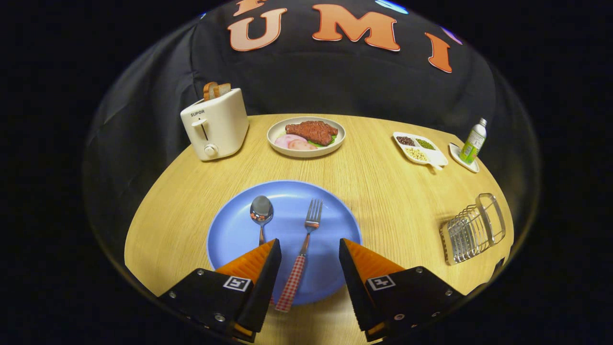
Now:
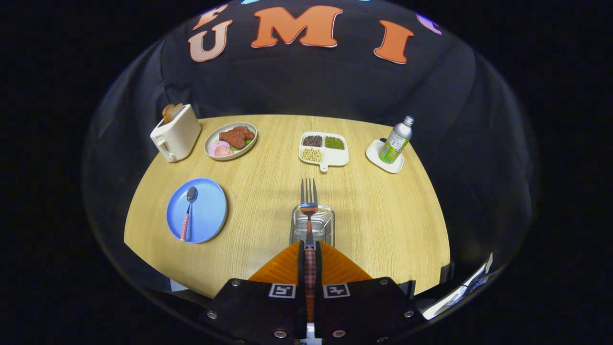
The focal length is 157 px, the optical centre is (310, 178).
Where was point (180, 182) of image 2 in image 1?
[231, 189]
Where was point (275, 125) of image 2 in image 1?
[351, 124]
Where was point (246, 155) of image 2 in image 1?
[337, 153]
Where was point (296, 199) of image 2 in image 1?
[428, 203]
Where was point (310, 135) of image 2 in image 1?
[399, 136]
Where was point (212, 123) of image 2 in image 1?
[262, 119]
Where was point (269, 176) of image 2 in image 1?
[384, 177]
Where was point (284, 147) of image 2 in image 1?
[380, 146]
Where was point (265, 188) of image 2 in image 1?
[388, 192]
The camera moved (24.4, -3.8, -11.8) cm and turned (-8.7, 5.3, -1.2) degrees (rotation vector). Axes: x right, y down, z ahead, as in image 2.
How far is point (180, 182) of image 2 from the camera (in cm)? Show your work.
Same point in image 1: (231, 189)
Lens distortion: too large to triangulate
Depth by eye ≈ 38.9 cm
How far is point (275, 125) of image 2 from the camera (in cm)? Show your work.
Same point in image 1: (351, 124)
Lens distortion: too large to triangulate
Depth by eye ≈ 59.5 cm
